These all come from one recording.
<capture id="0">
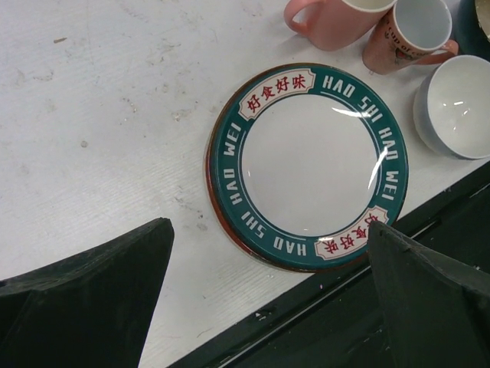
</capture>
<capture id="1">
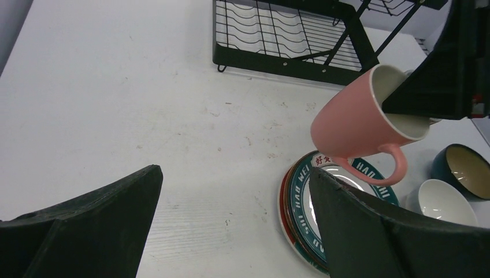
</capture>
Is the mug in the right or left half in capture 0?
right
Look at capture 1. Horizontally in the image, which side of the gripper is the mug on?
right
